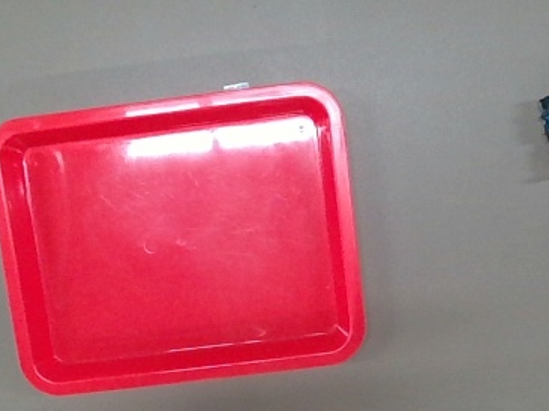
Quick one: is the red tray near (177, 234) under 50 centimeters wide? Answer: yep
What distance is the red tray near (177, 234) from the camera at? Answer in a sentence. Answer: The red tray near (177, 234) has a depth from the camera of 57.2 centimeters.
